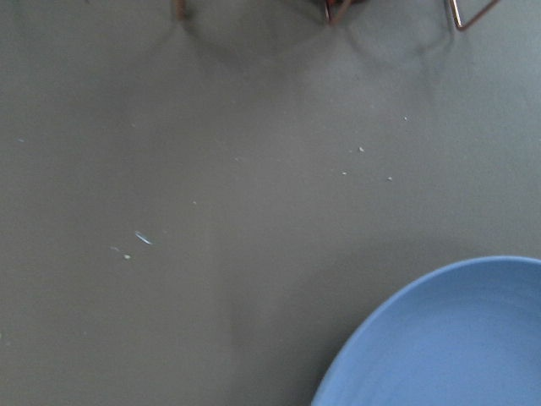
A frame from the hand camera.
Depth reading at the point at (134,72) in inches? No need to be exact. 8 inches
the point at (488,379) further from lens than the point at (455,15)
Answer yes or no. no
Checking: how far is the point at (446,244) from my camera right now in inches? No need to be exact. 9 inches
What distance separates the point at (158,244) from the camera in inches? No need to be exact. 8 inches
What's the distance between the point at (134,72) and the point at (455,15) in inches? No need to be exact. 8 inches
